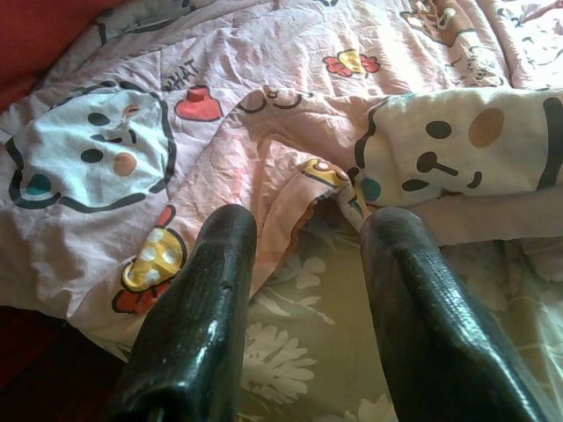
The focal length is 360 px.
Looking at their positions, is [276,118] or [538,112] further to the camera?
[276,118]

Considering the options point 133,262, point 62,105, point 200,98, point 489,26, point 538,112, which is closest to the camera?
point 538,112

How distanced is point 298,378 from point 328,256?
0.418 feet

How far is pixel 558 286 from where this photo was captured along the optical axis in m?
0.417

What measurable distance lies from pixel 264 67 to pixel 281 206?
29.8 cm

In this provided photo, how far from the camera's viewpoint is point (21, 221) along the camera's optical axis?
34.9 centimetres

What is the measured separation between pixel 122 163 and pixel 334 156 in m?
0.232

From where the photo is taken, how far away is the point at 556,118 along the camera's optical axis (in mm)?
262

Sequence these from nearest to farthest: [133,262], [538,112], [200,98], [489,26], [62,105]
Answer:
[538,112] < [133,262] < [62,105] < [200,98] < [489,26]

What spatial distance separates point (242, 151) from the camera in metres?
0.407

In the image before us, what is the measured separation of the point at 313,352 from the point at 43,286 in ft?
0.865

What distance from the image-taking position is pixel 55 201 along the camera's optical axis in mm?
356

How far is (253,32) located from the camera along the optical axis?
54.6 centimetres

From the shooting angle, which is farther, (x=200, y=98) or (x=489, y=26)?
(x=489, y=26)

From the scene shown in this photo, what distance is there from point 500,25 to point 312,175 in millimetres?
736

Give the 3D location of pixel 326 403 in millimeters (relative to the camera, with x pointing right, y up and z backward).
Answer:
(42, -180, -333)

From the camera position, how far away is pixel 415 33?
0.731m

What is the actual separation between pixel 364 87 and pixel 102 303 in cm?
48.4

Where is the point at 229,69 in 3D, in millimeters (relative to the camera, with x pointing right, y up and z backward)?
(-76, 203, -509)

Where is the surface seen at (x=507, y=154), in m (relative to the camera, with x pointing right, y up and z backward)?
(0.183, 0.047, -0.287)

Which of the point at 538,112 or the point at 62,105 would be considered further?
the point at 62,105

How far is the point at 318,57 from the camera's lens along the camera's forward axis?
0.593m

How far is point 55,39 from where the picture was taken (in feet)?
1.610
